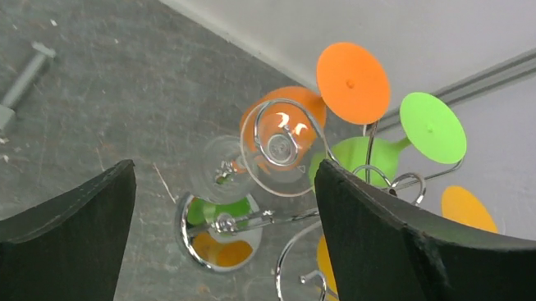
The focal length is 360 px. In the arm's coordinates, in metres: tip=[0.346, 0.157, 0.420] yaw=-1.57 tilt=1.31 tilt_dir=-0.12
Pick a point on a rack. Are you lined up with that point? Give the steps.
Rack: pixel (218, 238)
Going straight down, the gripper lands at: (103, 240)
Gap right in the picture ≈ 0.166 m
Gap up in the picture ≈ 0.008 m
Picture right, in the arm's axes = (cos(yaw), sin(yaw)) = (cos(-1.57), sin(-1.57)) = (0.001, -1.000)
Picture up, in the arm's axes = (-sin(yaw), cos(yaw)) = (1.000, 0.001)
Move = gap right × picture right + gap up × picture up = 0.166 × (0.001, -1.000) + 0.008 × (1.000, 0.001) = (0.008, -0.166) m
Goal = tip + move = (0.346, 0.157) + (0.008, -0.166) = (0.354, -0.009) m
Distance to move = √(0.008² + (-0.166)²) = 0.166 m
Lined up (within 0.02 m)? 0.166 ≥ 0.02, so no
